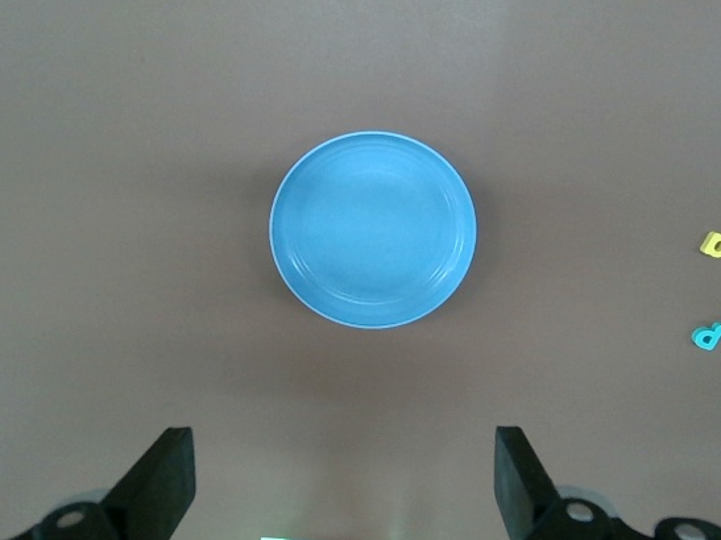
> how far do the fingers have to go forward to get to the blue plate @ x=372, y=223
0.347 m.
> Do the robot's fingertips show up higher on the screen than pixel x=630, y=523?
Yes.
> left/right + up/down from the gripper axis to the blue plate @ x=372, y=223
0.004 m to the right / 0.054 m up.
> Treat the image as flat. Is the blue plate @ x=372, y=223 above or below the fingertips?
Above.
